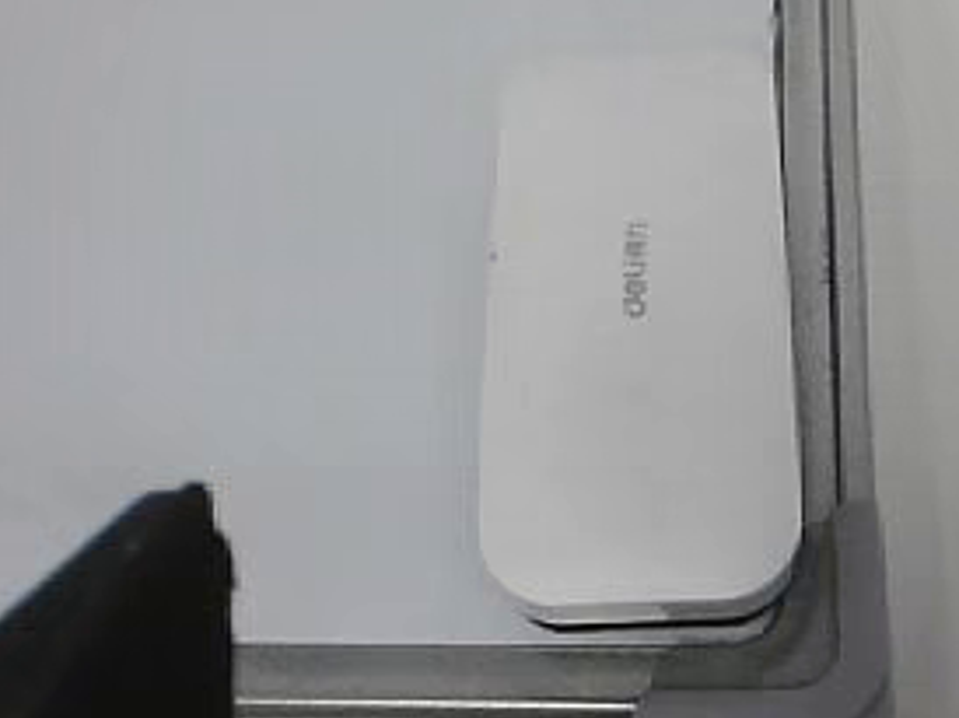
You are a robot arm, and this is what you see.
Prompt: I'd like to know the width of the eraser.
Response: 6cm

